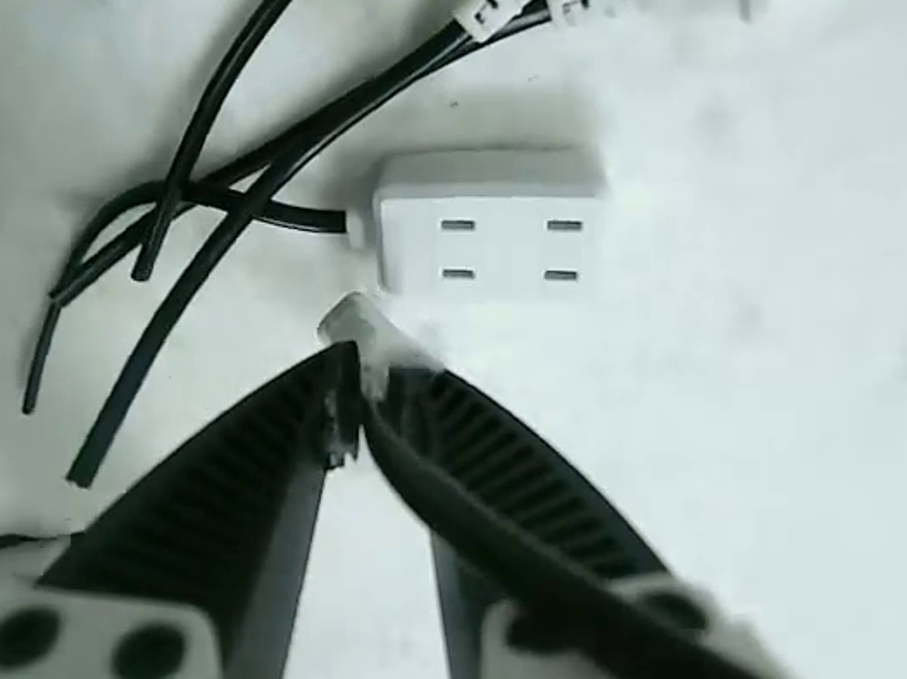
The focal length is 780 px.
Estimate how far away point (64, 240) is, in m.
0.20
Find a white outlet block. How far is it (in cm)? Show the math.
Location: (488, 221)
Edge pixels: (371, 226), (602, 222)
Size in the image = sqrt((602 - 371)^2 + (226 - 222)^2) = 231 px
Physical size: about 4.8 cm
Depth = focal length * physical size / size in the image = 780 * 4.8 / 231 = 16.2 cm
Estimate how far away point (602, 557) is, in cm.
8.7
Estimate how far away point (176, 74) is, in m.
0.17
